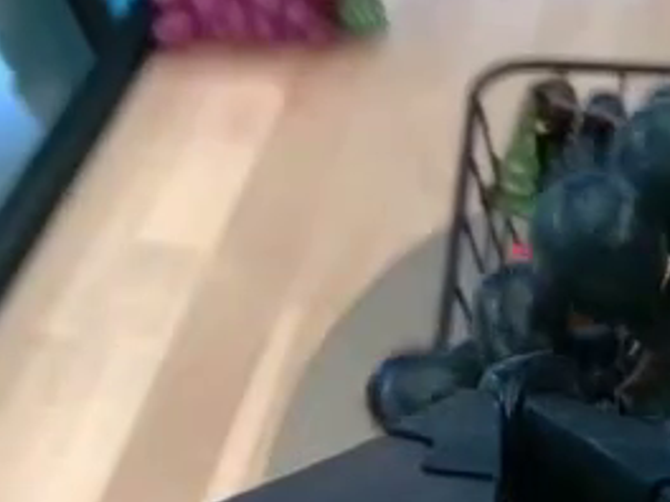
[request] distance the surface at [62, 155] and the surface at [668, 361]
In centimeters, please. Number only.
[reply] 44.7
[request] distance the surface at [59, 214] and the surface at [67, 313]
In centimeters, please. Number only.
[reply] 7.0
[request] distance the surface at [206, 229] and the surface at [559, 272]
In centimeters, please. Number only.
[reply] 37.0
[request] Could you estimate how far the surface at [62, 155] is from the camera (centimeters)? Number only.
[reply] 50.4
